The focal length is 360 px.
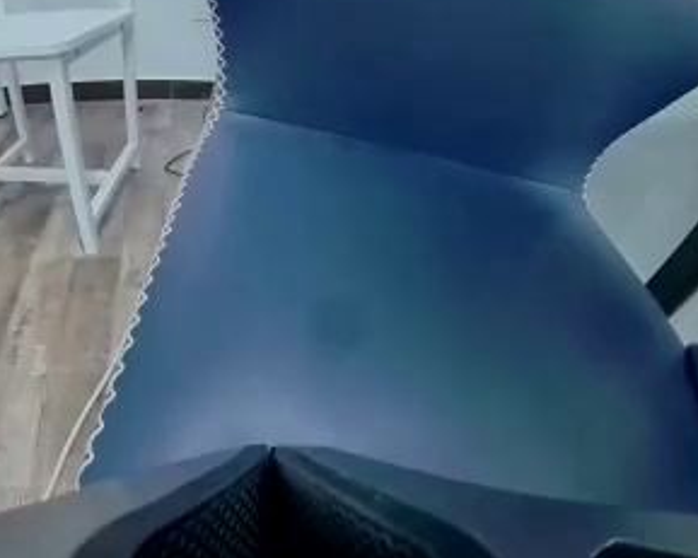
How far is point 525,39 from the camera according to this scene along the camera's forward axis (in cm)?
24.3

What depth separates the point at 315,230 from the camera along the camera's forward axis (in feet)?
0.64

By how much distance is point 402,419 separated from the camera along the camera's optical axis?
139mm

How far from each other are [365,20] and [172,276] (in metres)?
0.21

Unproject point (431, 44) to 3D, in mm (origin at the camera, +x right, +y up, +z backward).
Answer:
(65, 166, -239)

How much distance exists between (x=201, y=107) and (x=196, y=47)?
23.9cm

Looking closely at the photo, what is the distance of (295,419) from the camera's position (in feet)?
0.40

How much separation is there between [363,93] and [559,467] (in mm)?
260

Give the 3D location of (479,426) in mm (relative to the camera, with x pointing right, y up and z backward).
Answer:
(56, -61, -149)

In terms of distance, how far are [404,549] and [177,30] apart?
1543 millimetres

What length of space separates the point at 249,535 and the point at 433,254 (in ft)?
0.56

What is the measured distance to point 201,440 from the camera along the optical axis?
0.342 feet

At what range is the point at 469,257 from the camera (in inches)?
8.87

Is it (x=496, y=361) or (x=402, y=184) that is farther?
(x=402, y=184)

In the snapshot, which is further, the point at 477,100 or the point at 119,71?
the point at 119,71

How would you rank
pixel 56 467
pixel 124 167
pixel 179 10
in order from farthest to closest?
pixel 179 10
pixel 124 167
pixel 56 467

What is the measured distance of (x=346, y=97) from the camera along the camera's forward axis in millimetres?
261

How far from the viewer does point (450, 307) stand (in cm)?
19.0

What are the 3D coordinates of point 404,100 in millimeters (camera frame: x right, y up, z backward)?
(47, 136, -268)

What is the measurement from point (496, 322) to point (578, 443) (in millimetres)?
72

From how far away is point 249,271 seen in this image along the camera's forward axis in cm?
16.0

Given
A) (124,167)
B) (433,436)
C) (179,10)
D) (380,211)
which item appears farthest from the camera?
(179,10)

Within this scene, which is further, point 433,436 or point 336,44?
point 336,44
